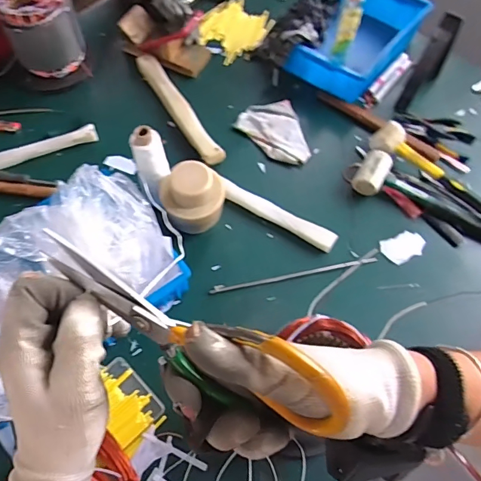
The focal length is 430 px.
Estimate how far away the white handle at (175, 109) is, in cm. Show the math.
Edges: (138, 55), (219, 164)
Physical span ≈ 29.7 cm
Span in the image = √((219 − 138)² + (164 − 55)²) = 136 px
Depth = focal length × physical span ÷ span in the image = 430 × 29.7 ÷ 136 = 93.9 cm
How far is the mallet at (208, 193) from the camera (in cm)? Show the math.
Edges: (171, 169), (328, 252)
Physical span ≈ 32.0 cm
Span in the image = √((328 − 171)² + (252 − 169)²) = 178 px
Depth = focal length × physical span ÷ span in the image = 430 × 32.0 ÷ 178 = 77.3 cm
